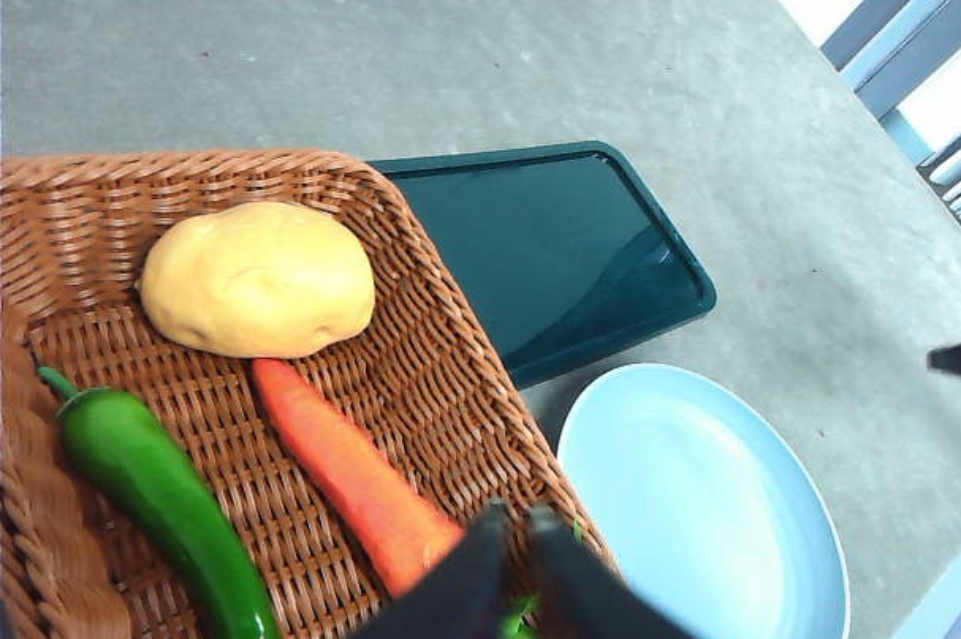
Someone wants to drag the wicker basket seen at x=431, y=358 to the green pepper seen at x=160, y=489. Do they drag it right or left in the picture? Answer: Left
To get the green pepper seen at x=160, y=489 over to the carrot seen at x=358, y=467, would it have to go right or left in the image? Answer: Right
Relative to the potato seen at x=255, y=279, which way is the wicker basket seen at x=431, y=358 in the photo: right or left? Answer: Right
Which vertical direction in the image is the carrot seen at x=358, y=467 from the potato seen at x=255, y=279? Answer up or down. Answer: Down
To get the carrot seen at x=358, y=467 onto the wicker basket seen at x=431, y=358, is the required image direction down or up? Answer: Up
